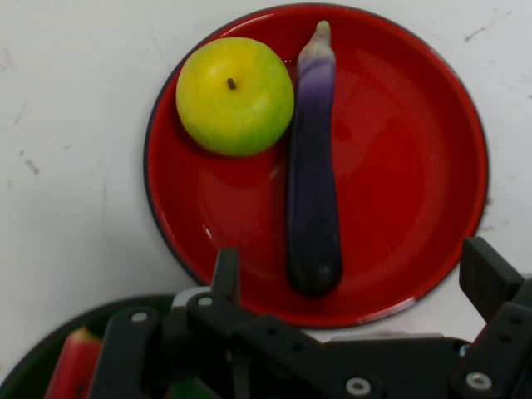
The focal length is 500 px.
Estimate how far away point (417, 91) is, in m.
0.38
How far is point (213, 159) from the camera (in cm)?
37.2
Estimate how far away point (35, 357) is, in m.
0.30
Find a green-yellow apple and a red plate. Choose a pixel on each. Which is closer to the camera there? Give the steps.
Green-yellow apple: at (233, 96), depth ≈ 31.9 cm
Red plate: at (398, 166), depth ≈ 37.2 cm
Depths: 31.9 < 37.2
Answer: green-yellow apple
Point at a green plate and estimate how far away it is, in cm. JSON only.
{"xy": [100, 315], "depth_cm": 30.8}
